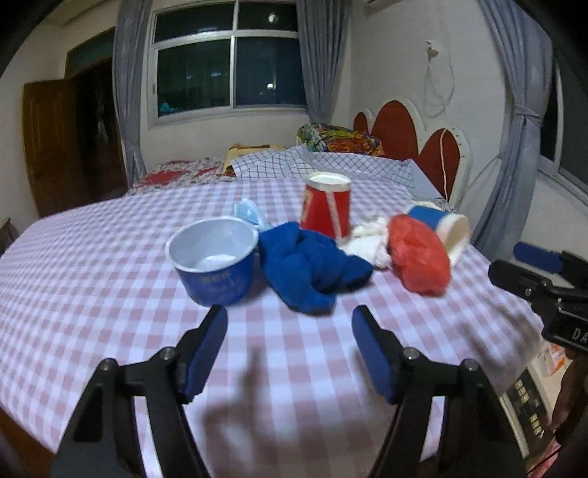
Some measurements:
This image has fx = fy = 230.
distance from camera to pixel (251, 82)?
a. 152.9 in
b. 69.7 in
b

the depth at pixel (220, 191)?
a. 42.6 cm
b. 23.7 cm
a

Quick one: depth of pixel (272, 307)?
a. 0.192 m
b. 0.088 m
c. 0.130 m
a

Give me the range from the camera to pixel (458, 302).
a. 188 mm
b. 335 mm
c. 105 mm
a

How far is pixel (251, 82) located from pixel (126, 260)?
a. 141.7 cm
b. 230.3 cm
b

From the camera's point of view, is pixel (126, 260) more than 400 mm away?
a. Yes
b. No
b

